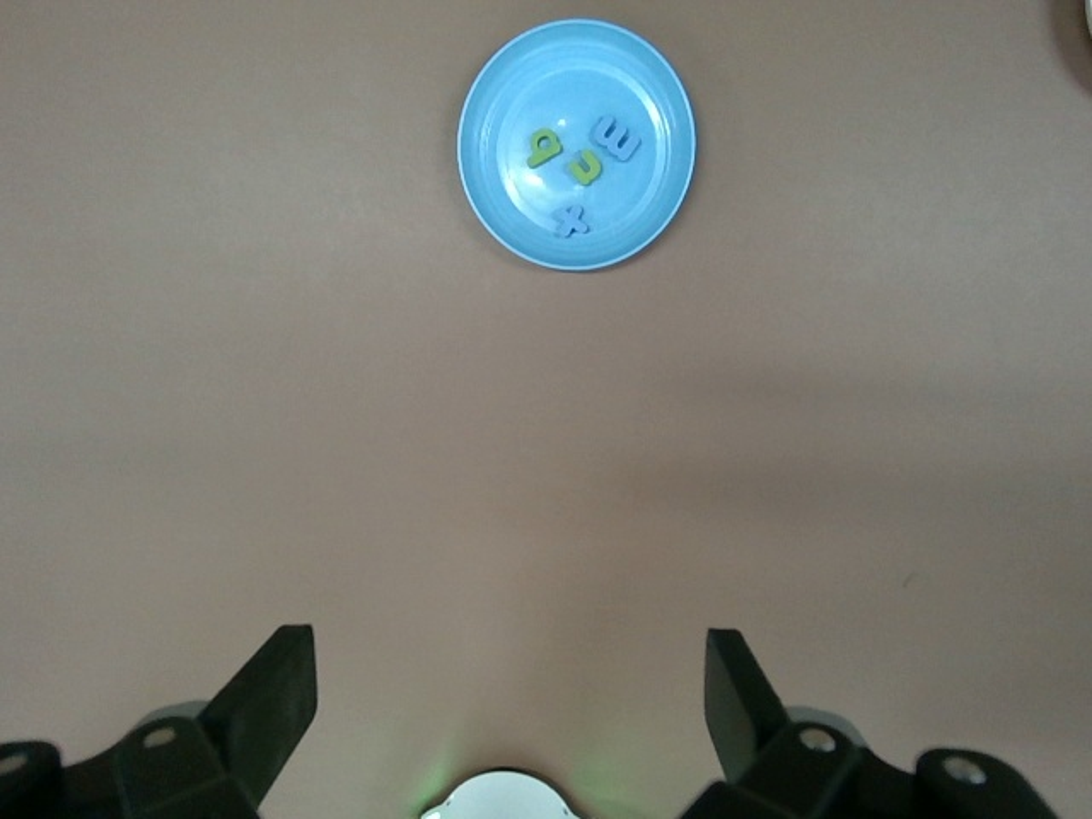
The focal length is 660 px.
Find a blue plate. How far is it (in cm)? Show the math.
Pixel: (529, 77)
Endpoints: (489, 232), (663, 58)
Size in pixels = sqrt((663 - 489)^2 + (232 - 58)^2) = 246 px
True size ≈ 20.0 cm
Distance from the camera = focal length * true size / size in pixels = 660 * 20.0 / 246 = 53.7 cm
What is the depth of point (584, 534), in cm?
64.7
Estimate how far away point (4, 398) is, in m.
0.639
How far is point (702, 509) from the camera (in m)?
0.638
